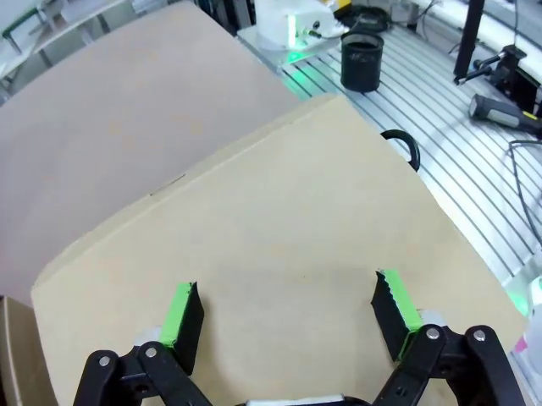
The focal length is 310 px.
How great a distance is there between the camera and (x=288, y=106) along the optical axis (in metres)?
0.345

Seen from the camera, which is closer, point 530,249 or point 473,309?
point 473,309

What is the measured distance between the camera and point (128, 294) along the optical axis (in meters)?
0.148

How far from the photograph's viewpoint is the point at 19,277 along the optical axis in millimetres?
270

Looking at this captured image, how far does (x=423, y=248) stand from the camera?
14.2 cm

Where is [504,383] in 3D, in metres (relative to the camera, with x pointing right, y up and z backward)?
(0.067, -0.051, -0.059)

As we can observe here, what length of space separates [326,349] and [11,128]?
701mm

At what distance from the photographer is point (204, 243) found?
0.158m

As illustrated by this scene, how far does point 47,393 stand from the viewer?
15.1cm

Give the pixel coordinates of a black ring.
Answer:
(404, 146)

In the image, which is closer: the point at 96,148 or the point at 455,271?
the point at 455,271

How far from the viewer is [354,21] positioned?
0.651 meters

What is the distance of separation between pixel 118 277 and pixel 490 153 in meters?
0.568

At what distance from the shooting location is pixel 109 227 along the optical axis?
17.5cm

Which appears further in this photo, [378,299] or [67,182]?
[67,182]

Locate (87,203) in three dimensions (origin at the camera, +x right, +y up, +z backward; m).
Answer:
(-0.211, 0.005, -0.312)

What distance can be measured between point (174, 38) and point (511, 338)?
2.069ft

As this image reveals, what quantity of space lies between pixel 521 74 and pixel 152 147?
728mm
